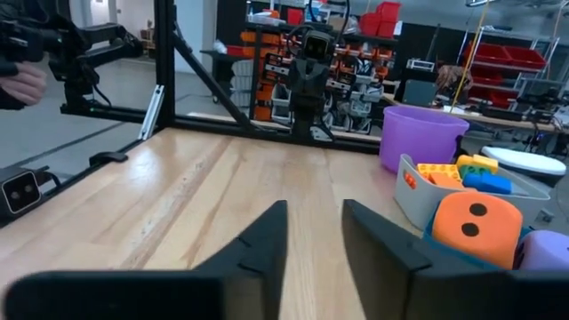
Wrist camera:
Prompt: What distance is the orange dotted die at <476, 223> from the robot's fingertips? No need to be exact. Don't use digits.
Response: Two hundred ninety-three millimetres

